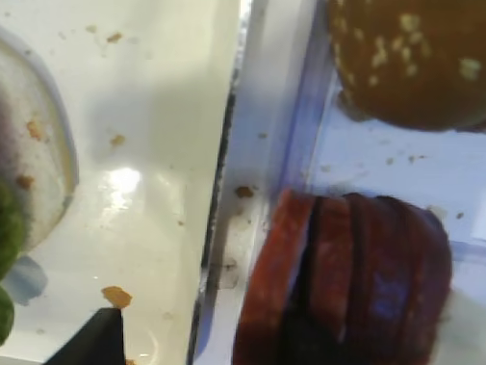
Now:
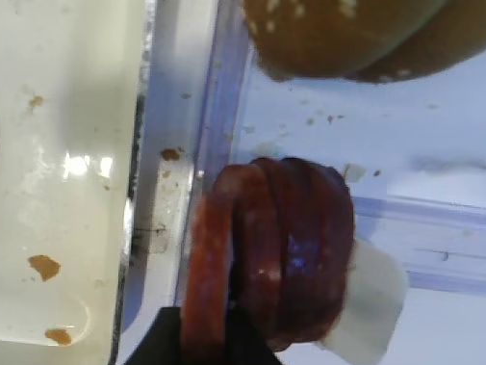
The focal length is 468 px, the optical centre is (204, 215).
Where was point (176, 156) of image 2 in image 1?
[250, 193]
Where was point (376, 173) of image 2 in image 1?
[459, 216]
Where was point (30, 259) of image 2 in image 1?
[103, 290]
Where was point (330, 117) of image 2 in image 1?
[411, 158]
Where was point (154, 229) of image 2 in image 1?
[225, 265]
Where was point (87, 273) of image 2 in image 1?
[156, 305]
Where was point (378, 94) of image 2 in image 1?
[465, 134]
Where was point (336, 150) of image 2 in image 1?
[417, 190]
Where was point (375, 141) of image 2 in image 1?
[460, 181]
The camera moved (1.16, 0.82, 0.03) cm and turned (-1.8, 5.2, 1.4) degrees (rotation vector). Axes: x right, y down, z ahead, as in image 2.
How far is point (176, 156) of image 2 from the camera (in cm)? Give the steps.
Match in image 1: (250, 193)
Lens distortion: small
With the camera's turn undone = (250, 193) rotated by (1.8, -5.2, -1.4) degrees = (207, 178)
Shift in x = 207 - 176 = 31 px
Pixels from centre = 207 - 204 = 3 px
Depth = (focal length * move right - pixels from centre * move ahead) / shift = (468 * 1.16 - 3 * 0.03) / 31 = (542.88 - 0.09) / 31 = 542.79 / 31 = 17.5 cm
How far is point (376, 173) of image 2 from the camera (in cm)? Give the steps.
Match in image 1: (459, 216)
Lens distortion: small
With the camera's turn undone = (459, 216) rotated by (1.8, -5.2, -1.4) degrees = (406, 196)
Shift in x = 406 - 376 = 30 px
Pixels from centre = 406 - 204 = 202 px
Depth = (focal length * move right - pixels from centre * move ahead) / shift = (468 * 1.16 - 202 * 0.03) / 30 = (542.88 - 6.06) / 30 = 536.82 / 30 = 17.9 cm
